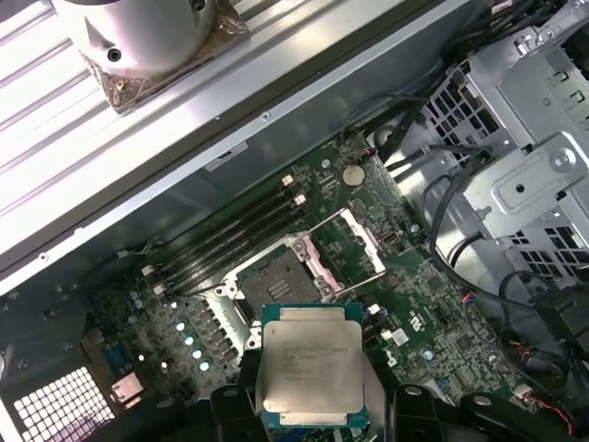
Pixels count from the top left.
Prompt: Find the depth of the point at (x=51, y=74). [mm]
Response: It's 382 mm away.

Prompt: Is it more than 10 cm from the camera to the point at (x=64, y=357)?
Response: Yes.

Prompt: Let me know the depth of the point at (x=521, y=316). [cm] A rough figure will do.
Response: That's 32 cm.

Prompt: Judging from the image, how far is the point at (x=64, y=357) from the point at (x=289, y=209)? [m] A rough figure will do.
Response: My estimate is 0.21 m.

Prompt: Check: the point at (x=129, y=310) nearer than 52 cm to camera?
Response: Yes.

